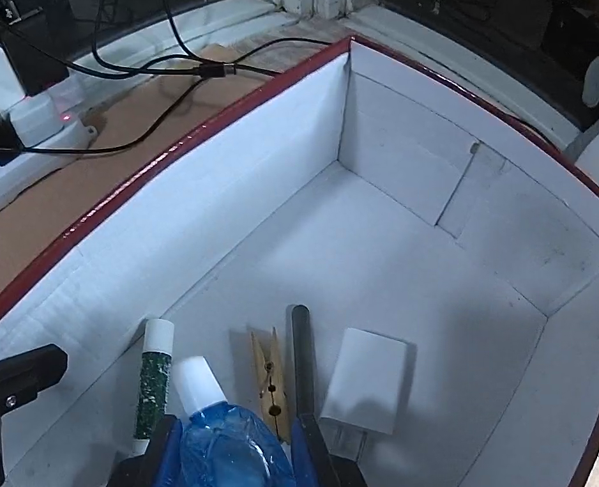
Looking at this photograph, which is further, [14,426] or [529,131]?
[529,131]

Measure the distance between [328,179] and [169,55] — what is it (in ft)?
0.652

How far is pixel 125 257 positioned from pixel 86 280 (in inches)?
0.79

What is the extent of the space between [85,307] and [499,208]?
0.223m

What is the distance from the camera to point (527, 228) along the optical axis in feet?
0.668

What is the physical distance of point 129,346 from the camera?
0.195m

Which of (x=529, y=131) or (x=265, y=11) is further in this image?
(x=265, y=11)

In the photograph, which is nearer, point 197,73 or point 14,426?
point 14,426

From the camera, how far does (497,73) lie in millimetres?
367

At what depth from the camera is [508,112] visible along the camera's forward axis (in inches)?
13.88

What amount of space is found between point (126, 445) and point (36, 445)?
5.6cm

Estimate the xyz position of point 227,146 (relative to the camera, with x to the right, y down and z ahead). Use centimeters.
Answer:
(-3.0, -4.3, 16.8)

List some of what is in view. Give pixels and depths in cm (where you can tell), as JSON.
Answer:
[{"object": "wooden clothespin", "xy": [269, 379], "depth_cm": 18.2}, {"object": "grey spoon", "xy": [301, 354], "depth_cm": 19.8}, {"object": "green tube", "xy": [152, 386], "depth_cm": 17.2}, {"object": "white charger", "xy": [368, 383], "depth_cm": 17.4}, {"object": "white cap", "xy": [197, 385]}]

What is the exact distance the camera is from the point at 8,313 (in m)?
0.109

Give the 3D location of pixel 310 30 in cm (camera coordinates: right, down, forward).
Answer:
(2.2, -25.3, 41.8)

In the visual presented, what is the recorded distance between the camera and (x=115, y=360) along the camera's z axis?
0.624 feet

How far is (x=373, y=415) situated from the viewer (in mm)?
166

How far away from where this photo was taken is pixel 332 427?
0.172 meters
